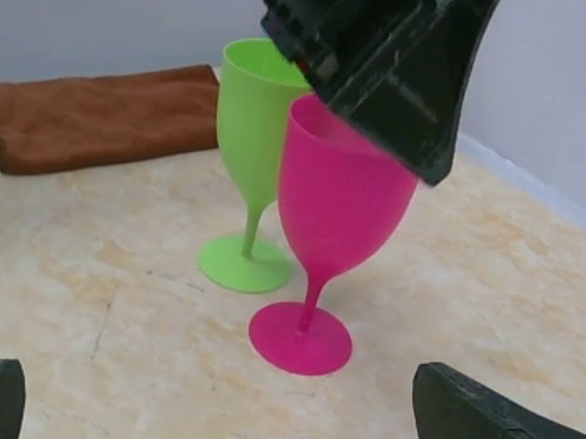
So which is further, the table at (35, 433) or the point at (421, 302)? the point at (421, 302)
